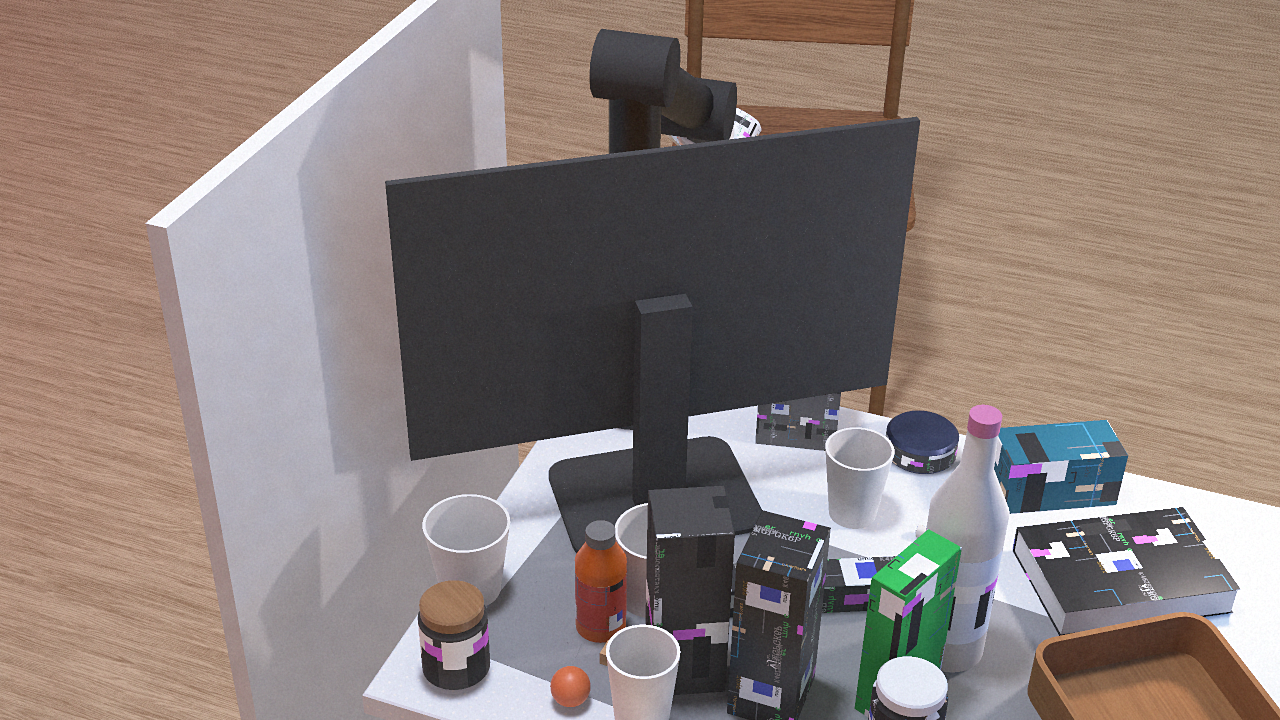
If I'm looking through this camera, how far away is the box at (x=1059, y=466)?
[A] 1.9 ft
[B] 2.8 ft
[C] 4.1 ft
[D] 6.0 ft
=> [D] 6.0 ft
Which of the can at (x=923, y=441) or pixel (x=77, y=559) is the shorter distance from the camera?
[A] the can at (x=923, y=441)
[B] pixel (x=77, y=559)
=> [A] the can at (x=923, y=441)
Identify the one closer to the camera: the bottle at (x=600, y=584) or pixel (x=510, y=454).
[A] the bottle at (x=600, y=584)
[B] pixel (x=510, y=454)
=> [A] the bottle at (x=600, y=584)
